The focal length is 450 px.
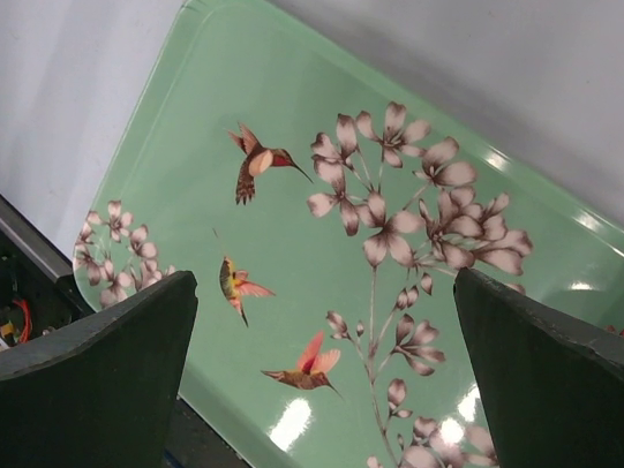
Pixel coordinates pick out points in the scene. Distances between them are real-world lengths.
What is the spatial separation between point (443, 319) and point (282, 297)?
0.123 metres

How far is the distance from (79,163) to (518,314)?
17.10 inches

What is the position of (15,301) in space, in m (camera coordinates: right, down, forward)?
(-0.307, 0.070, 0.475)

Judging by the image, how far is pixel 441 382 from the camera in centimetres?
31.0

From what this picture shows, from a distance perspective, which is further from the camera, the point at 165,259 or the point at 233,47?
the point at 165,259

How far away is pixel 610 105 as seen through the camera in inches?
9.95

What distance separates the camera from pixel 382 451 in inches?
13.22

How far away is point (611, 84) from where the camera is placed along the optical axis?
0.251 metres

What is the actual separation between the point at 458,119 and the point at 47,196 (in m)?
0.396

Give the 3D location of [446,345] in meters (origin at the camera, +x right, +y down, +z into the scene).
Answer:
(0.092, 0.076, 0.305)

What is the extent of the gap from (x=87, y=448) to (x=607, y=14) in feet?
1.030

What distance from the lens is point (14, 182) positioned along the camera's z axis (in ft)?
1.550

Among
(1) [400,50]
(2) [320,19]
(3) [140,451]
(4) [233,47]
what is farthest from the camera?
(4) [233,47]

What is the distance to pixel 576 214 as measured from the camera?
0.865 feet

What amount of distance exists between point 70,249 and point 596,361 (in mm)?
474

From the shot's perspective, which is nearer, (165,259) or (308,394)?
(308,394)

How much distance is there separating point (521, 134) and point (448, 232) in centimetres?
7.6

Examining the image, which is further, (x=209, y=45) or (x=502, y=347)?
(x=209, y=45)

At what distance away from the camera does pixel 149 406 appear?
112mm

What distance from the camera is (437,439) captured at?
1.041 feet

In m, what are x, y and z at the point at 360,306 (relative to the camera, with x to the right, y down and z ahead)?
(0.035, 0.052, 0.328)

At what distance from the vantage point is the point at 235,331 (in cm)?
37.6

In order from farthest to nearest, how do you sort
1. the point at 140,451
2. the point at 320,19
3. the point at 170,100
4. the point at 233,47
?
the point at 170,100, the point at 233,47, the point at 320,19, the point at 140,451
